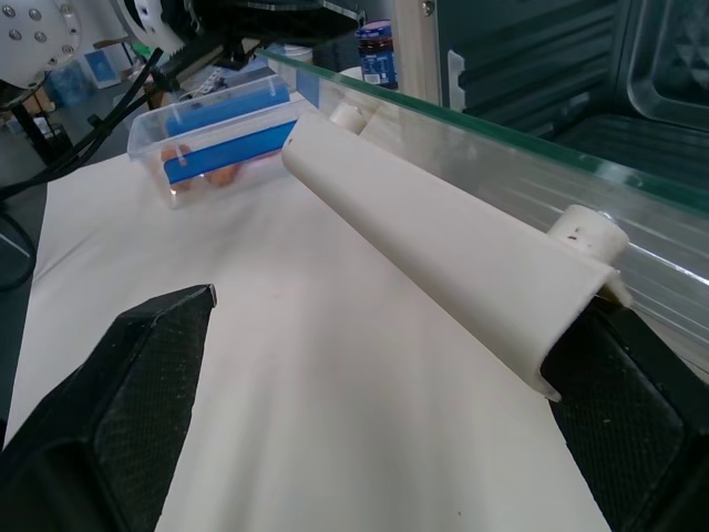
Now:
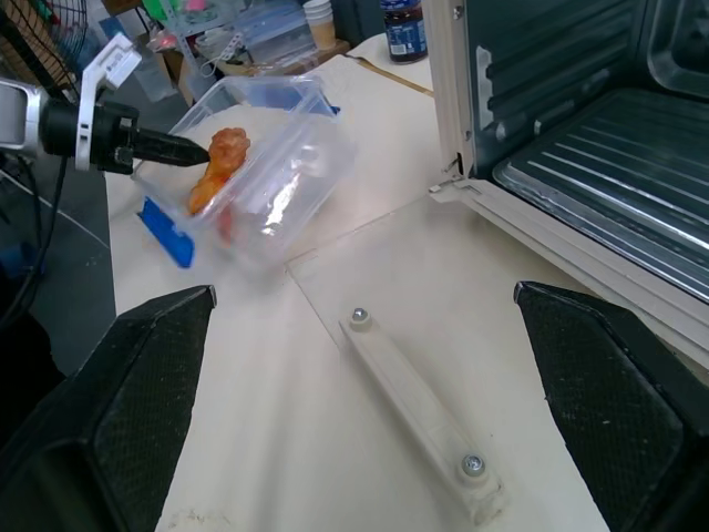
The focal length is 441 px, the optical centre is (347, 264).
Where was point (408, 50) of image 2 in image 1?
[382, 80]
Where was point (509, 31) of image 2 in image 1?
[484, 36]
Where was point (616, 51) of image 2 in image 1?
[596, 75]
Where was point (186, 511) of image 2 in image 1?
out of view
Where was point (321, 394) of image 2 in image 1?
[253, 444]
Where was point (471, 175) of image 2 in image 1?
hidden
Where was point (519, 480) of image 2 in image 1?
out of view
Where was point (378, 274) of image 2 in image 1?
[334, 303]
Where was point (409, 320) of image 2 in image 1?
[365, 357]
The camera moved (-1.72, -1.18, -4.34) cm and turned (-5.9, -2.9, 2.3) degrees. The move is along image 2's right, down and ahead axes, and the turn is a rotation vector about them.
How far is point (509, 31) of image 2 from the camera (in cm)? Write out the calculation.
Match in image 1: (484, 36)
Lens distortion: small
Corrected for the turn = (484, 36) rotated by (5.9, 2.9, -2.3) degrees = (507, -36)
Shift in y = -36 - 31 = -67 px
Pixels from centre = -36 - 264 = -300 px
Depth = (focal length · move down - pixels from centre · move ahead) / shift = (441 · (-1.18) - (-300) · (-4.34)) / (-67) = (-520.38 - 1302) / (-67) = -1822.38 / (-67) = 27.2 cm
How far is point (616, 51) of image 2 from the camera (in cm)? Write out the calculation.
Match in image 1: (596, 75)
Lens distortion: small
Corrected for the turn = (596, 75) rotated by (5.9, 2.9, -2.3) degrees = (631, 0)
Shift in y = 0 - 51 = -51 px
Pixels from centre = 0 - 264 = -264 px
Depth = (focal length · move down - pixels from centre · move ahead) / shift = (441 · (-1.18) - (-264) · (-4.34)) / (-51) = (-520.38 - 1145.76) / (-51) = -1666.14 / (-51) = 32.7 cm
